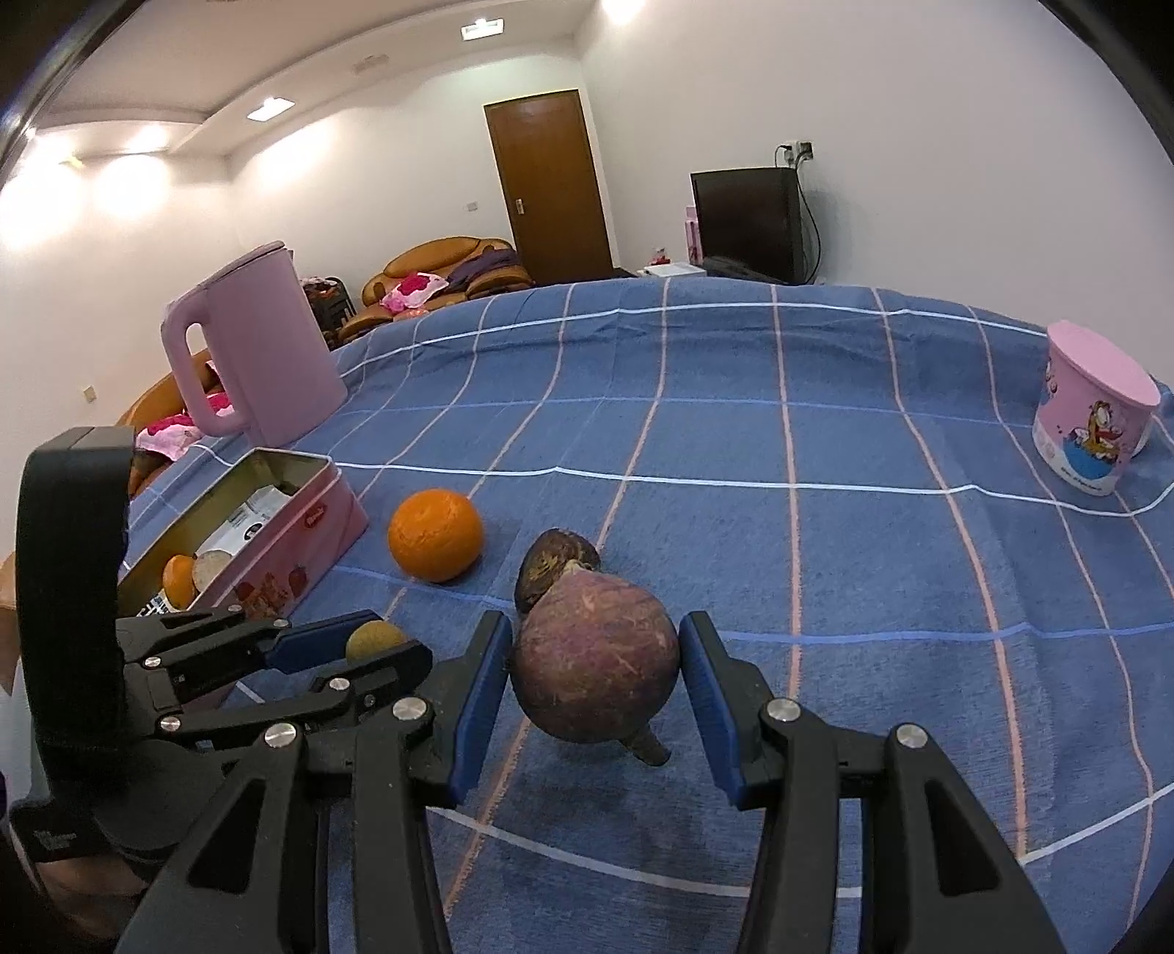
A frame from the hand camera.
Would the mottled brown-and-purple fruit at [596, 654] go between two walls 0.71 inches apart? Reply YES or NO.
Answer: NO.
